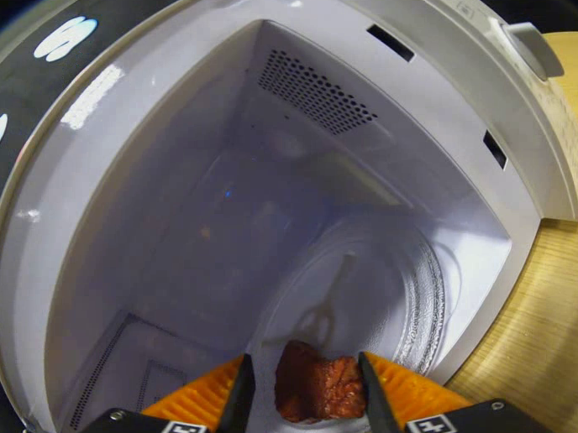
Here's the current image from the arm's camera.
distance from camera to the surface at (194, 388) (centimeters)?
That's 8.7 cm.
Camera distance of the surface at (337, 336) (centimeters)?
The camera is 21.4 cm from the surface at (337, 336).
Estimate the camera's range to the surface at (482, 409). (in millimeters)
50 mm, roughly.
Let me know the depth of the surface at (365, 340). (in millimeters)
Depth: 189 mm.
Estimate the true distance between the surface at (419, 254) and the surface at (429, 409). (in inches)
Looks like 5.7 in.
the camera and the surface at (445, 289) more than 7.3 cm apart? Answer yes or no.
yes
